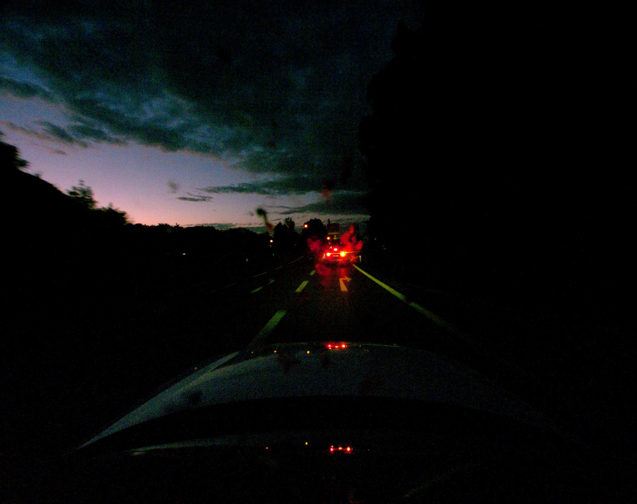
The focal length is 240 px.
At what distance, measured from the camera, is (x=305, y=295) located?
8302 mm

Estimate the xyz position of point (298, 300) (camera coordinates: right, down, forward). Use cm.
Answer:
(-76, 154, 748)

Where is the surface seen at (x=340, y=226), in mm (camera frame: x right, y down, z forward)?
(3753, -4936, 49766)

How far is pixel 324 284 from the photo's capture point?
35.9ft

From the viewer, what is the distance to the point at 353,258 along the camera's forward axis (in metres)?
33.3

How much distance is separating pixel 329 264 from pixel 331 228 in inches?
1061

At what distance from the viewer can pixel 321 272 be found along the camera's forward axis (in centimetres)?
1654

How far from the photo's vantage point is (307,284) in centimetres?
1080

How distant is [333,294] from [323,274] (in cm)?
656

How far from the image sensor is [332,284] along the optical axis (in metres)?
10.7

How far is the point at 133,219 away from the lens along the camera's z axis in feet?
116

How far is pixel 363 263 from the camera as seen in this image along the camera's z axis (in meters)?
25.1

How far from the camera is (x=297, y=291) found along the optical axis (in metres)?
9.00

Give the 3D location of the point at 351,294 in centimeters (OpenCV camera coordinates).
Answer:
(97, 151, 822)

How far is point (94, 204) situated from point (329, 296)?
37.0 metres
